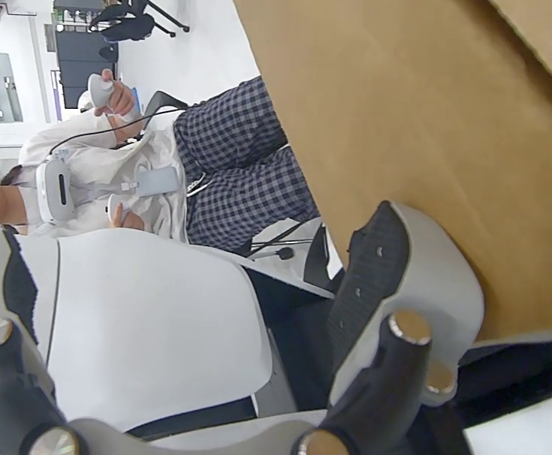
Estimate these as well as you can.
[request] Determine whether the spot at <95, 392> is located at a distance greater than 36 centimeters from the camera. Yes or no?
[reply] No
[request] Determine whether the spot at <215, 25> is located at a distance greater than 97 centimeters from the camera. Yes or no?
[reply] Yes
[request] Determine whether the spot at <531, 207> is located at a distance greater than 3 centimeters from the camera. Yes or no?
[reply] Yes
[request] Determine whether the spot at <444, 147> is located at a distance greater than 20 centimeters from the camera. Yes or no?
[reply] No
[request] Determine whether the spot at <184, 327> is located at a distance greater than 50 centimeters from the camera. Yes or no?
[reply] No
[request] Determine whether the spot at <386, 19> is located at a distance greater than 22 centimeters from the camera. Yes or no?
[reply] No
